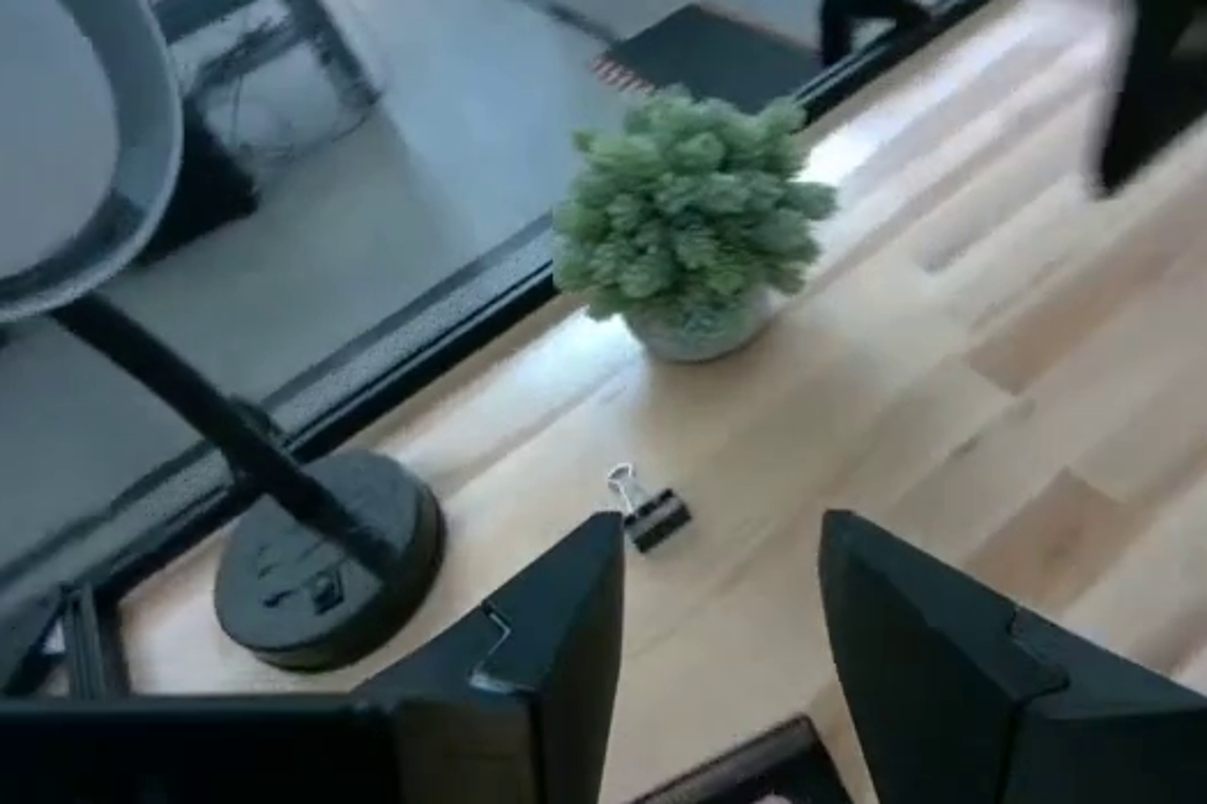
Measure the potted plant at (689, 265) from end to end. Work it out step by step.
True size ≈ 14.0 cm
Opposite edges: (680, 360), (706, 101)
Size in pixels = sqrt((706 - 680)^2 + (360 - 101)^2) = 260 px
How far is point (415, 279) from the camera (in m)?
2.147
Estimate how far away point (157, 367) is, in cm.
33.3
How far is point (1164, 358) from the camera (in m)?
0.380
